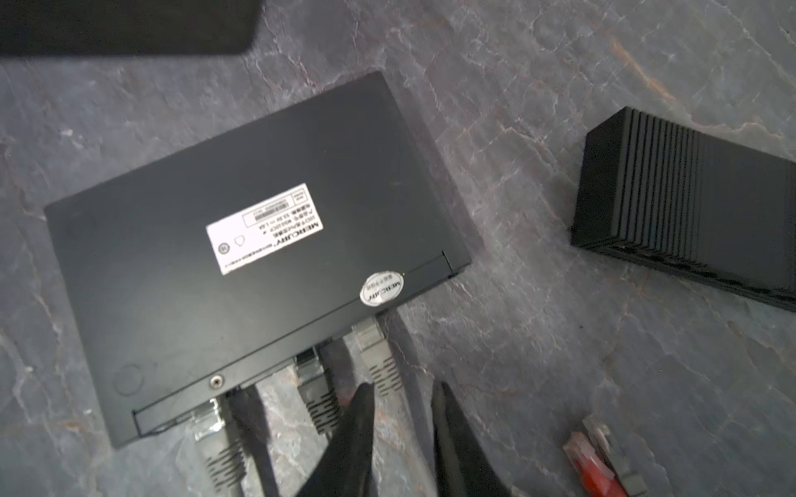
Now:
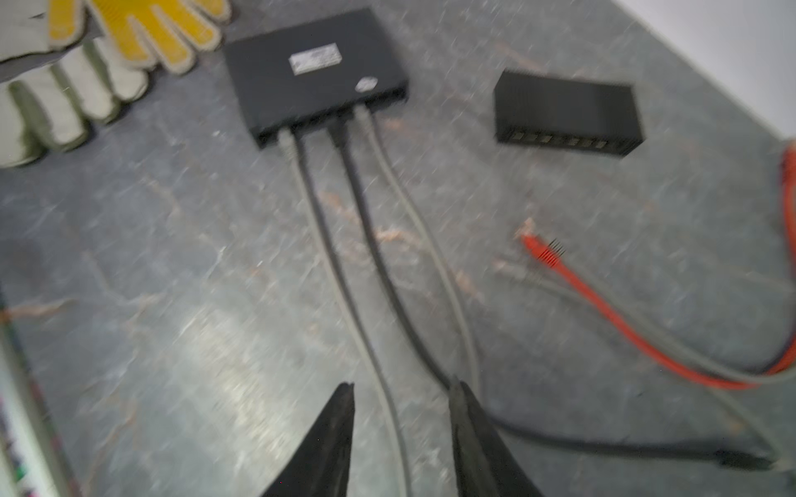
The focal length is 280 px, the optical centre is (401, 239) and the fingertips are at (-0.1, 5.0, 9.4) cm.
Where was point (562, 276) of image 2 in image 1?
out of view
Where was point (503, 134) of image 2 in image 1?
[591, 241]
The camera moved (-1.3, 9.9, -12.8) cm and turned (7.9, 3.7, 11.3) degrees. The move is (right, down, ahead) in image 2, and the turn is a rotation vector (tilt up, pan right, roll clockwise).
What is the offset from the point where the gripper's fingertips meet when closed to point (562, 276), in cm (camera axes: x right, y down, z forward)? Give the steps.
Same point in image 1: out of view, so can't triangulate
Estimated depth ≈ 25.3 cm
Right of the camera ≈ 14.5 cm
Down from the camera ≈ 3.1 cm
Offset = (right, down, depth) − fingertips = (14.5, 3.1, 25.3) − (-0.1, 5.0, 9.4) = (14.6, -1.9, 15.9) cm
Between the fingers? no
